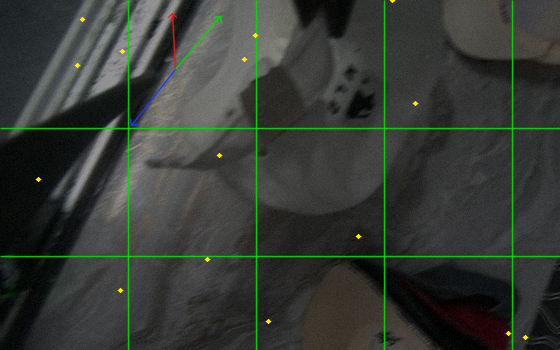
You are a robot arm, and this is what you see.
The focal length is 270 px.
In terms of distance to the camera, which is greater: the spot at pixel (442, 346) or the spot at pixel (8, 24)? Probably the spot at pixel (8, 24).
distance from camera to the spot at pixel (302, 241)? It's about 38.2 cm away.
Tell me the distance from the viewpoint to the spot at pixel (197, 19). 36.9 cm from the camera.
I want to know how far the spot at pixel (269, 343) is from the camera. Depth: 38.3 cm.
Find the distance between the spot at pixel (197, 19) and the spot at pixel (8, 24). Approximately 19.9 cm.
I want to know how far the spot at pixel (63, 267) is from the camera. It's 36.6 cm away.
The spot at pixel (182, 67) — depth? The spot at pixel (182, 67) sits about 36.9 cm away.
